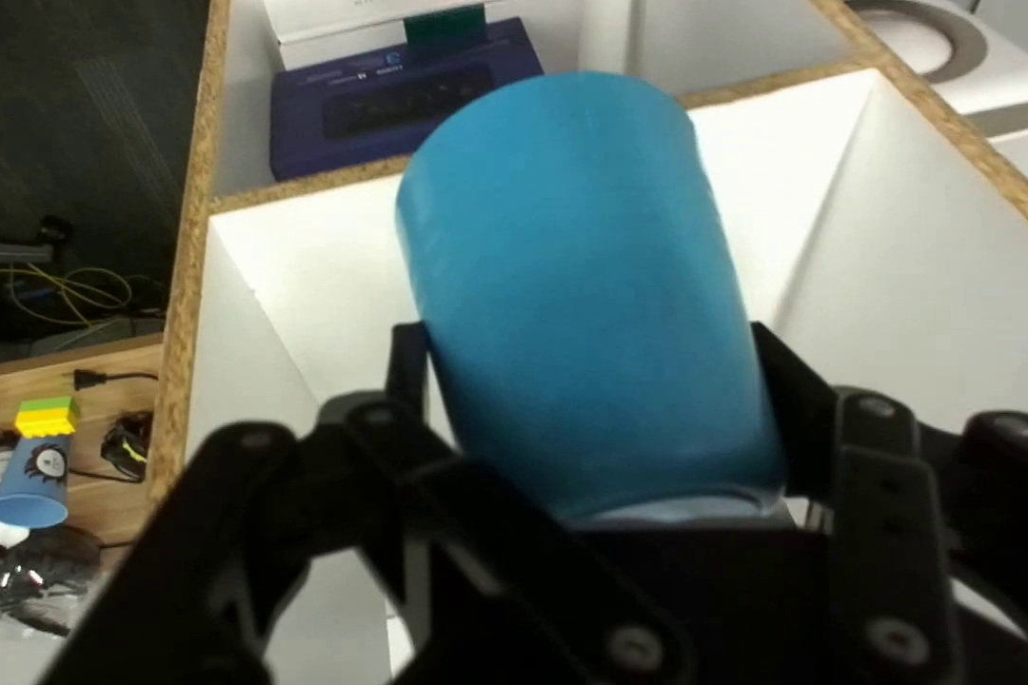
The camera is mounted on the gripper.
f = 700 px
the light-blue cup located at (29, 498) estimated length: 104 millimetres
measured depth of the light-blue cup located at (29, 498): 774 millimetres
